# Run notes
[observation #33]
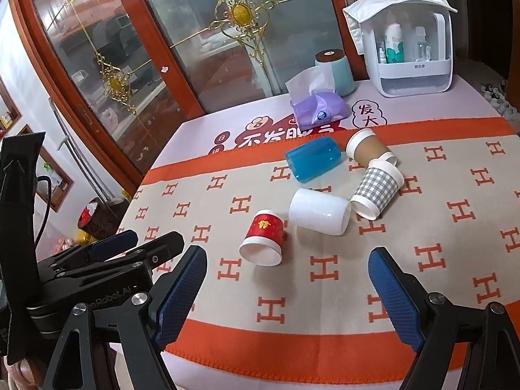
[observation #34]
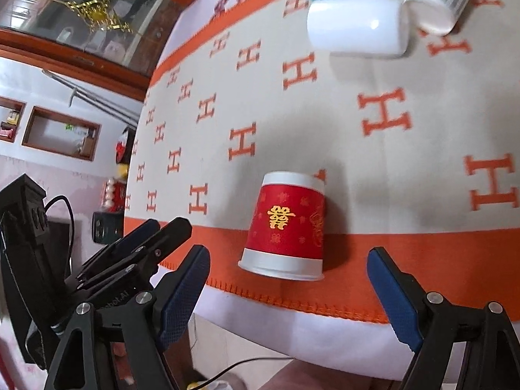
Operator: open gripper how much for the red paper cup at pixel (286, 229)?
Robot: 2.3 inches.
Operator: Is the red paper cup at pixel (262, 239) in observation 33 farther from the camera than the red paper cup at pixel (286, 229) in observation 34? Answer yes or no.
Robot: Yes.
